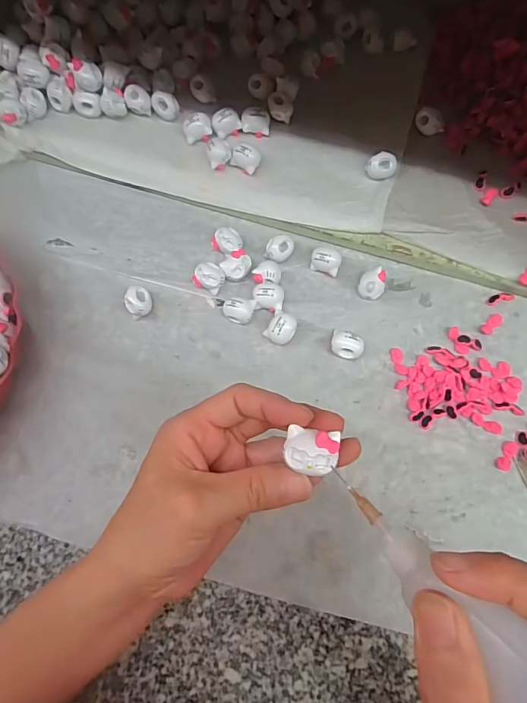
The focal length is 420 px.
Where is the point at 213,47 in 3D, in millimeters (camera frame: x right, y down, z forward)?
(-50, -301, 418)

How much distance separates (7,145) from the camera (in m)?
0.392

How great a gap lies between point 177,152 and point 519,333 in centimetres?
34.4

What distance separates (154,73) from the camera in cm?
39.7

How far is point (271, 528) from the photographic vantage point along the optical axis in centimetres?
30.4

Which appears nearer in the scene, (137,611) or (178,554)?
(178,554)

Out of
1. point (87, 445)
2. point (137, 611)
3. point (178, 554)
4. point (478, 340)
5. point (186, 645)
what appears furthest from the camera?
point (478, 340)

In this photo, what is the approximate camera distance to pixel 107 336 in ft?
1.141

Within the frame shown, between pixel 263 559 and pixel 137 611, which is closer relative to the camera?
pixel 137 611

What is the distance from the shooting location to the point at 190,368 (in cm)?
34.1

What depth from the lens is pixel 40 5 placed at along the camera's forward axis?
14.25 inches

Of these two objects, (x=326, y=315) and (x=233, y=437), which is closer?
(x=233, y=437)

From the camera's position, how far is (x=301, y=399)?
0.336 meters

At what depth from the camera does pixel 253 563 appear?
299mm

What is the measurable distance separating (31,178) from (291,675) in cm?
45.9

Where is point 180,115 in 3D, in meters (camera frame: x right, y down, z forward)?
(-0.080, -0.228, 0.406)

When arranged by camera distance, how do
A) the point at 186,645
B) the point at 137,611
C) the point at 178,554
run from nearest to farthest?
the point at 178,554 < the point at 137,611 < the point at 186,645

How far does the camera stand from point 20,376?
333 millimetres

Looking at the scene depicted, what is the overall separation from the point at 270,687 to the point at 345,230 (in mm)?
343

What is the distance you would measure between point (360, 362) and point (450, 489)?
11.6 centimetres

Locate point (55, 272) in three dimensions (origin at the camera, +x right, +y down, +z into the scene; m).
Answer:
(-0.180, -0.069, 0.365)

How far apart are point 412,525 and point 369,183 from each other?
28.9cm

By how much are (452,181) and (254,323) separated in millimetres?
225
